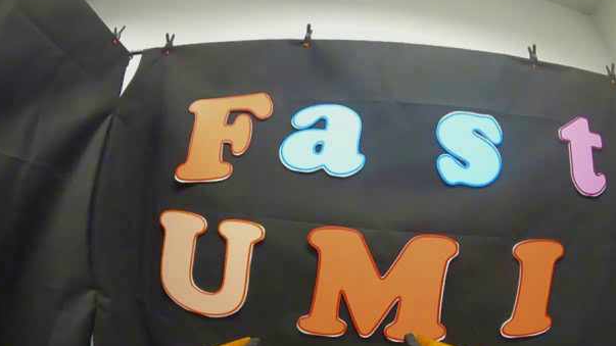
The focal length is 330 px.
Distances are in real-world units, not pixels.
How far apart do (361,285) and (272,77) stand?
0.746 m

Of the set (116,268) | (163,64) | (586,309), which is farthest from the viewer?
(163,64)

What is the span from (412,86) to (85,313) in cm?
122.0

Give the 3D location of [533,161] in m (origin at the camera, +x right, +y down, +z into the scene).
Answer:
(0.550, -0.033, 0.663)

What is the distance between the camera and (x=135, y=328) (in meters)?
0.746

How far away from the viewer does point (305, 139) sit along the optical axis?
0.888m

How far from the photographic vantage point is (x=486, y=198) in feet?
2.266

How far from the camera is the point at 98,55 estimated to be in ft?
3.031

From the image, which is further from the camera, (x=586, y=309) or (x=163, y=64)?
(x=163, y=64)

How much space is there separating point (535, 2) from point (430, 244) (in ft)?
6.610

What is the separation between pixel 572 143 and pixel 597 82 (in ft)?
0.928

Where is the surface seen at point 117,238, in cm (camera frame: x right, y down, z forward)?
(-56.0, 21.3, 82.6)

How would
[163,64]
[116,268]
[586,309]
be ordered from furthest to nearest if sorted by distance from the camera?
[163,64] > [116,268] > [586,309]

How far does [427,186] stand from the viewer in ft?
2.481

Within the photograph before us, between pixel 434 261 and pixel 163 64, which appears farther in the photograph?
pixel 163 64

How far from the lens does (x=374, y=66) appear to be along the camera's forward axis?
0.942 metres

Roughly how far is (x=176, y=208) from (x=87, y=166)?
1.141 ft

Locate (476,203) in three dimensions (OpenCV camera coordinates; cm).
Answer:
(39.7, 8.2, 69.6)

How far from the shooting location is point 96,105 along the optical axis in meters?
0.930

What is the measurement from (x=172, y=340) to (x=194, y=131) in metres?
0.694

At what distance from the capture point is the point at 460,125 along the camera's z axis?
30.68 inches

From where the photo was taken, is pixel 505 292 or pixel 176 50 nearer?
pixel 505 292

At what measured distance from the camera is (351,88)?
93.0cm
